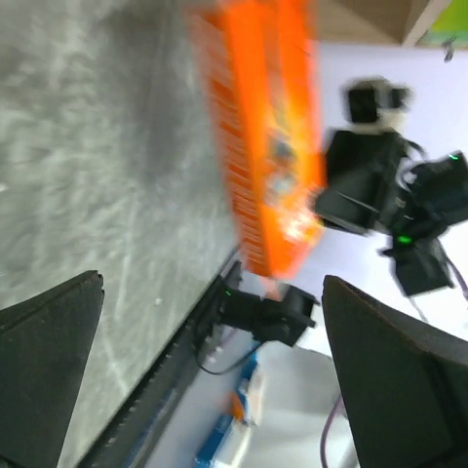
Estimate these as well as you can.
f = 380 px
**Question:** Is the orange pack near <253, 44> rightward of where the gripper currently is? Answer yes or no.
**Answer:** Yes

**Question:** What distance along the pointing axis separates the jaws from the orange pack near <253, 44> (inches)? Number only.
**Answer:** 5.3

